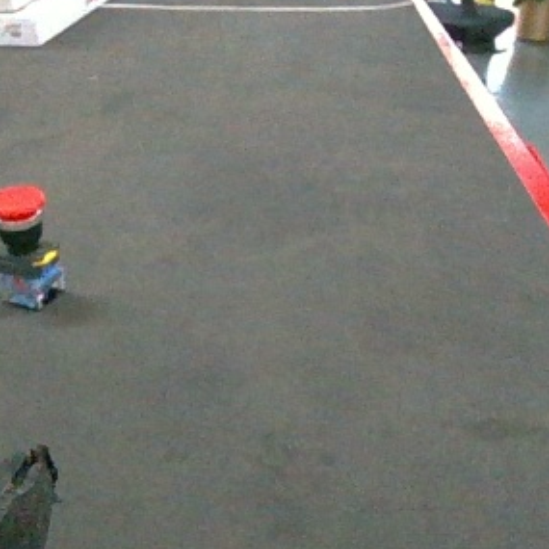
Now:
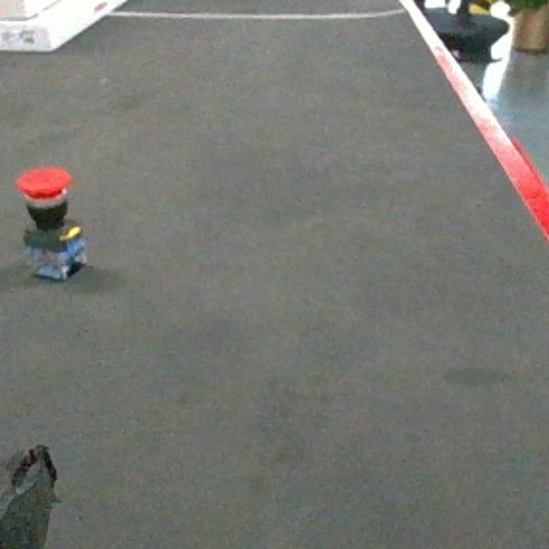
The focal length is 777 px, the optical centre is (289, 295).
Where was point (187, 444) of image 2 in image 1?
[171, 514]
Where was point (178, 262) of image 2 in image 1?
[166, 288]
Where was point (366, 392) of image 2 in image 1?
[375, 448]
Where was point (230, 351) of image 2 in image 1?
[221, 397]
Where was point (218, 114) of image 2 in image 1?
[213, 116]
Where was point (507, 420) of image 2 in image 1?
[536, 485]
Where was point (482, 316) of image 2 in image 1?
[503, 354]
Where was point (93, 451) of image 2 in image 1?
[63, 524]
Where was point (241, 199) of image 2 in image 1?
[237, 213]
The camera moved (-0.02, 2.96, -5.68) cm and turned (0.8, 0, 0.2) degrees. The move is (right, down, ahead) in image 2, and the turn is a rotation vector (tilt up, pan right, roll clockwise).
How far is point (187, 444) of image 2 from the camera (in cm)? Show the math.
Same point in image 1: (171, 514)
Lens distortion: small
Corrected for the turn = (171, 514) rotated by (-0.8, 0, -0.2) degrees = (171, 526)
Parallax in y = 526 - 444 = 82 px
Pixels from centre = 526 - 295 = 231 px
Depth = (focal length * move down - pixels from centre * move ahead) / parallax = (777 * 2.96 - 231 * (-5.68)) / 82 = (2299.92 - (-1312.08)) / 82 = 3612 / 82 = 44.0 cm
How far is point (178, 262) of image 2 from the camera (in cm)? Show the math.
Same point in image 1: (166, 288)
Lens distortion: small
Corrected for the turn = (166, 288) rotated by (-0.8, 0, -0.2) degrees = (166, 299)
Parallax in y = 299 - 262 = 37 px
Pixels from centre = 299 - 295 = 4 px
Depth = (focal length * move down - pixels from centre * move ahead) / parallax = (777 * 2.96 - 4 * (-5.68)) / 37 = (2299.92 - (-22.72)) / 37 = 2322.64 / 37 = 62.8 cm
